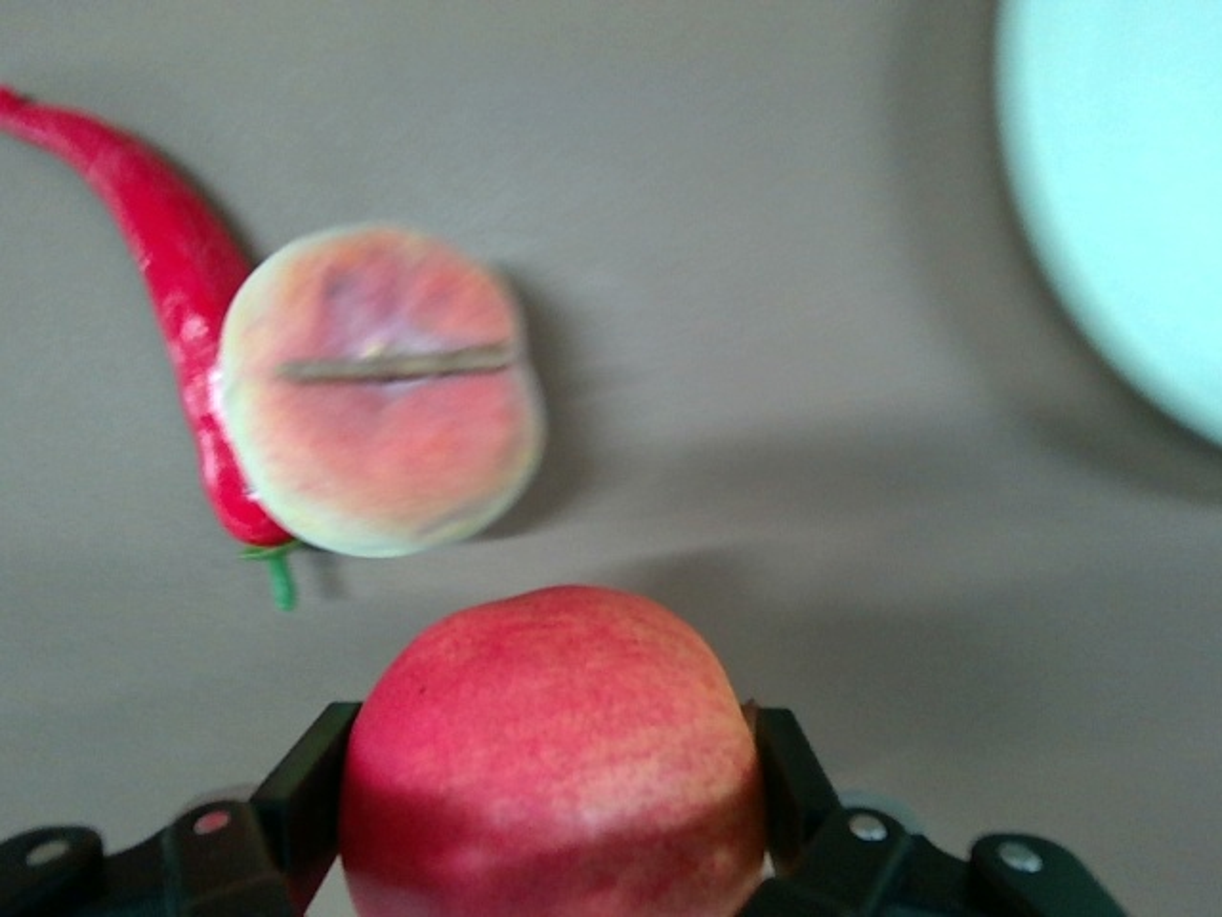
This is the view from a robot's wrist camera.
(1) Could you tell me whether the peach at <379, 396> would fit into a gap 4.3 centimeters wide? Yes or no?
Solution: No.
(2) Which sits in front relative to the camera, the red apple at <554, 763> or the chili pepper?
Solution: red apple
